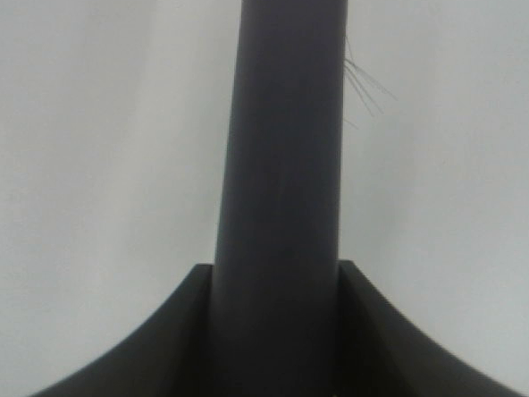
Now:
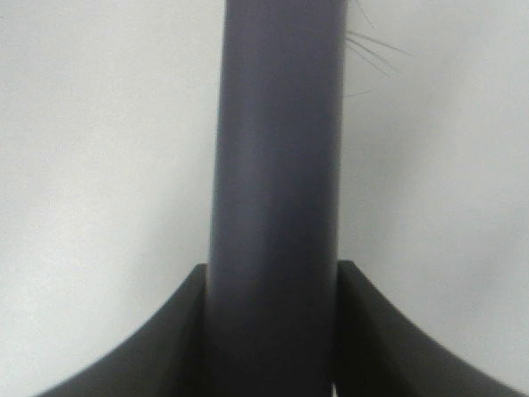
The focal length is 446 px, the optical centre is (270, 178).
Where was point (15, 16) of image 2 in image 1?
out of view
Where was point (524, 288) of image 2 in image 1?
[6, 77]
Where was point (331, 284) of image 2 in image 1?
on the gripper
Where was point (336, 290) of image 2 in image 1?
on the gripper
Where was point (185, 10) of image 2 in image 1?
out of view
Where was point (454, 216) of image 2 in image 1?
out of view
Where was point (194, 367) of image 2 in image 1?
on the gripper
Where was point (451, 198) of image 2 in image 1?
out of view
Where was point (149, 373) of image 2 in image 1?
on the gripper
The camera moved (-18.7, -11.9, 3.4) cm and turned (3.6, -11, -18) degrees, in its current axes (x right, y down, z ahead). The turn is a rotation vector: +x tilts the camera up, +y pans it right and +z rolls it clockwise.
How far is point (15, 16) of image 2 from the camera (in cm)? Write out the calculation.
In image 1: out of view, so can't triangulate
Depth by eye ~ 17.9 cm
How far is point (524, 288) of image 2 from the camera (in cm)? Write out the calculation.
In image 1: (6, 77)
Lens distortion: small
Without the rotation = (6, 77) rotated by (-3.6, 11, 18) degrees = (147, 56)
Parallax in x = 147 - 524 = -377 px
Pixels from centre = 147 - 270 = -123 px
Depth = (focal length * move right - pixels from centre * move ahead) / parallax = (446 * (-18.7) - (-123) * 3.4) / (-377) = (-8340.2 - (-418.2)) / (-377) = -7922 / (-377) = 21.0 cm
